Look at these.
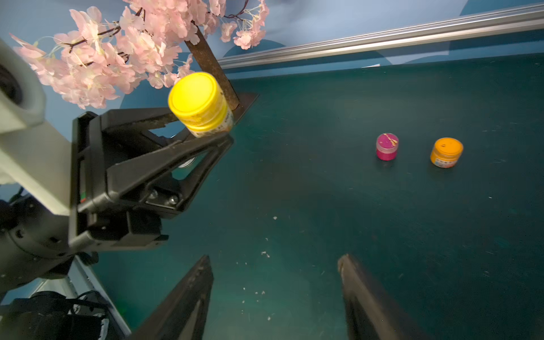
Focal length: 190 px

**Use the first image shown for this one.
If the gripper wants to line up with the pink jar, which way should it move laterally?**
right

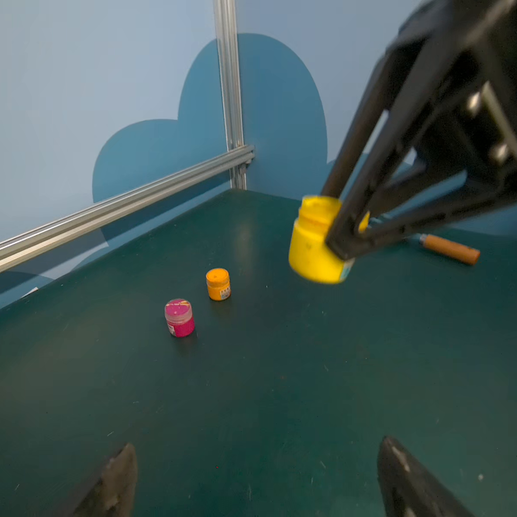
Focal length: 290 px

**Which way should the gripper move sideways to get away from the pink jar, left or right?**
right

